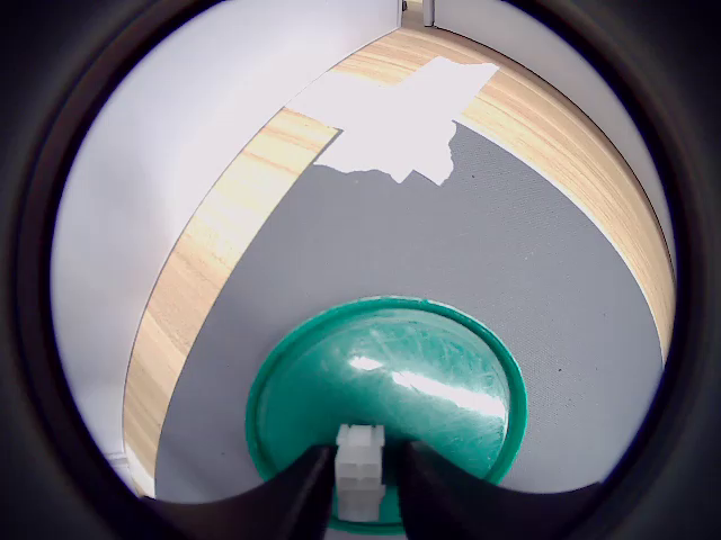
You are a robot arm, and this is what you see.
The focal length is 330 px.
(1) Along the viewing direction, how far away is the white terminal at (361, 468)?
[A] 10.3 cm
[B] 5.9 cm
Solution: B
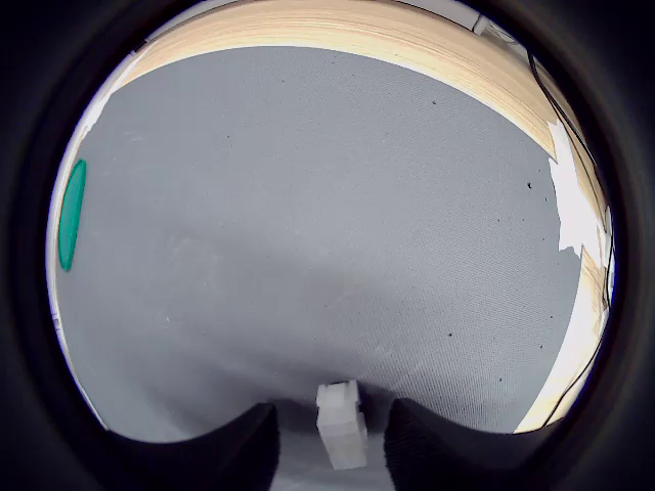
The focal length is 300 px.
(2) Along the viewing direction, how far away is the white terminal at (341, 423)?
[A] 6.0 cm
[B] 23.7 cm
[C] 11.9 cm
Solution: A
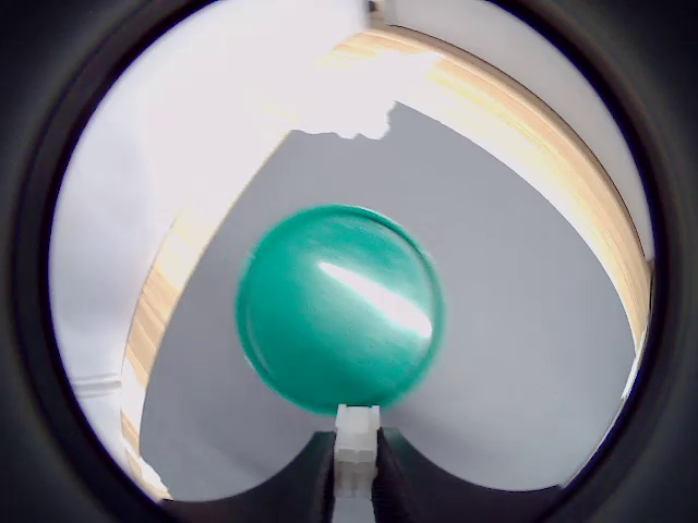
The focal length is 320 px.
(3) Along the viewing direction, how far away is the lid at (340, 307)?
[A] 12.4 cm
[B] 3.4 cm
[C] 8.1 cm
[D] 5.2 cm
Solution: A
